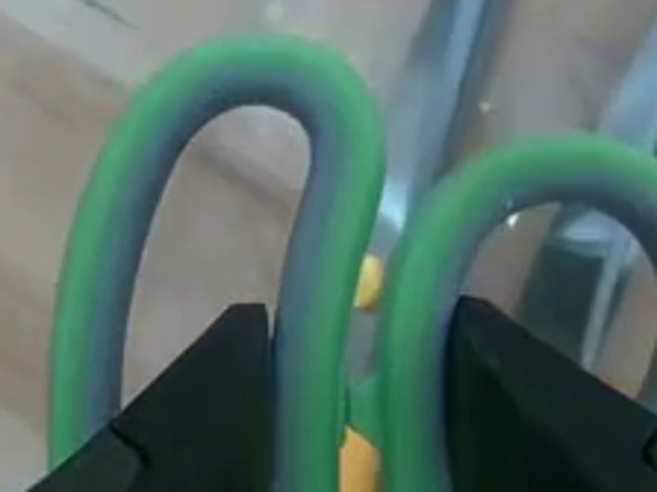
[request] Estimate depth: the surface at column 643, row 455.
[1] 12.3 cm
[2] 36.7 cm
[3] 7.1 cm
[4] 21.3 cm
[reply] 3
[request] Now find how far the surface at column 1, row 122 is from the surface at column 319, row 125.
[1] 11.8 cm
[2] 7.4 cm
[reply] 1
[request] Which is the more faraway one, the surface at column 1, row 122 or the surface at column 425, row 251?
[1] the surface at column 1, row 122
[2] the surface at column 425, row 251
[reply] 1
